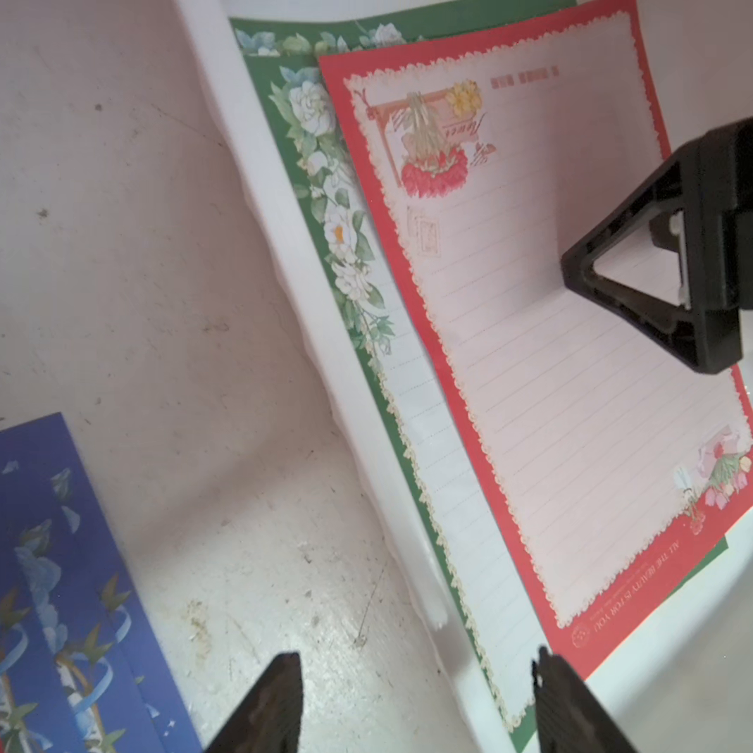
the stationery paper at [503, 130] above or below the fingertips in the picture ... Above
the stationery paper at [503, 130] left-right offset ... Right 3.7 cm
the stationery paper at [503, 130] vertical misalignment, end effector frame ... Up 9.8 cm
